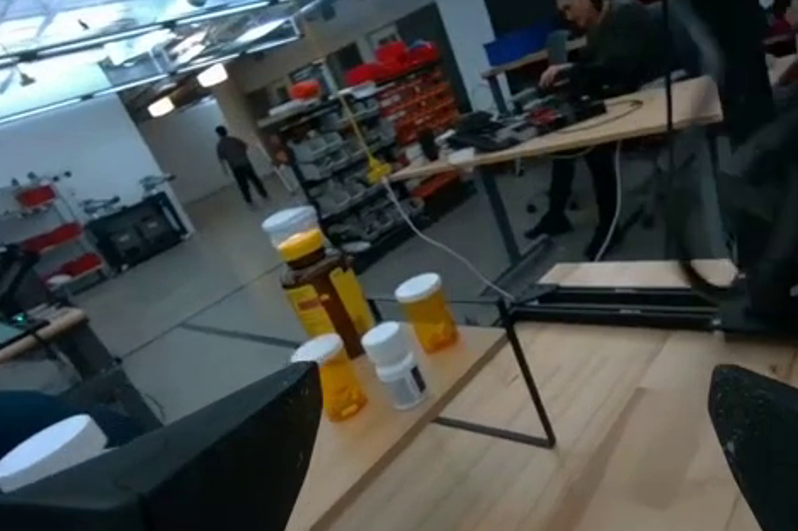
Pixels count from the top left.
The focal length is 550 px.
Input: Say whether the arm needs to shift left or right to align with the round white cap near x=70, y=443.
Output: Left.
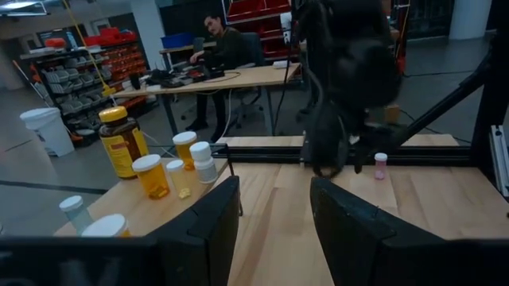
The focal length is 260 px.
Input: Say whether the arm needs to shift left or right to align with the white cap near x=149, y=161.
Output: Left.
